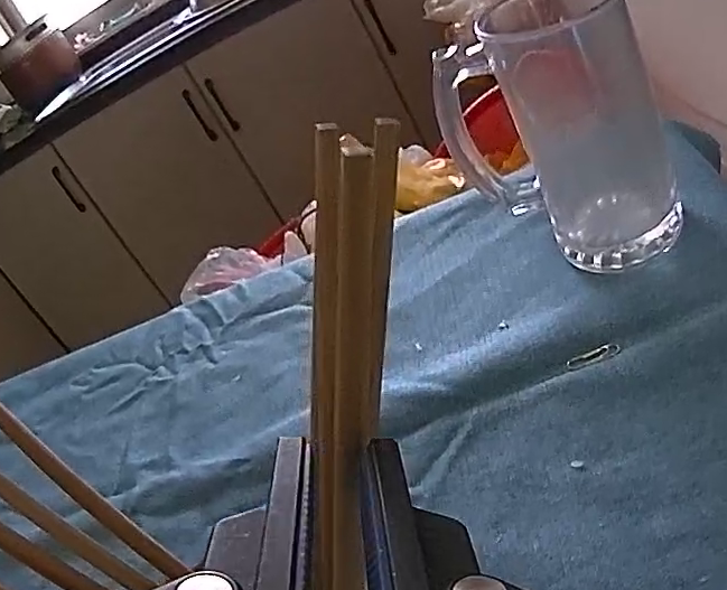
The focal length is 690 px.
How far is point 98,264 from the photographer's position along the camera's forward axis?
1.600m

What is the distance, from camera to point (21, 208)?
1.500 meters

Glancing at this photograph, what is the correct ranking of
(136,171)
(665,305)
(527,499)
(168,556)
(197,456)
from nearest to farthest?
(168,556) → (527,499) → (665,305) → (197,456) → (136,171)

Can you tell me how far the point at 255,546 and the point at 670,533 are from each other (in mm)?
215

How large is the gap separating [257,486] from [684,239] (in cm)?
27.6

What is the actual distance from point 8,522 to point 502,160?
689mm

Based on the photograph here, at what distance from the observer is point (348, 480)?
4.96 inches

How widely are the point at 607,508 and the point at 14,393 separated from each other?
52.9 centimetres

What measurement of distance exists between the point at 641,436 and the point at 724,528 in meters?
0.063

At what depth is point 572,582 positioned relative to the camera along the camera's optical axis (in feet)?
0.816

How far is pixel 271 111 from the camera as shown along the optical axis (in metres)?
1.399

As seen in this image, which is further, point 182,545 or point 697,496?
point 182,545

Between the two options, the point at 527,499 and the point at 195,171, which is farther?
the point at 195,171

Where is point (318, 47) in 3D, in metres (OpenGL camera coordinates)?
(-0.087, 0.498, -1.322)

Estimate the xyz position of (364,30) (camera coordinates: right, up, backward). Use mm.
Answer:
(6, 527, -1305)

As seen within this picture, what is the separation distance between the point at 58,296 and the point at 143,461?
4.570ft

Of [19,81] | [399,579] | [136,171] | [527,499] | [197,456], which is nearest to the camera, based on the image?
[399,579]

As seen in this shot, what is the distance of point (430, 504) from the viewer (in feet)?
1.013

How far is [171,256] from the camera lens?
159.8 centimetres

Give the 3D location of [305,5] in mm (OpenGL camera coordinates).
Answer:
(-111, 573, -1272)

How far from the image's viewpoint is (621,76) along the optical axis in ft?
1.022

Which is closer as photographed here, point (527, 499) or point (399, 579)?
point (399, 579)

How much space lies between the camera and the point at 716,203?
14.58 inches
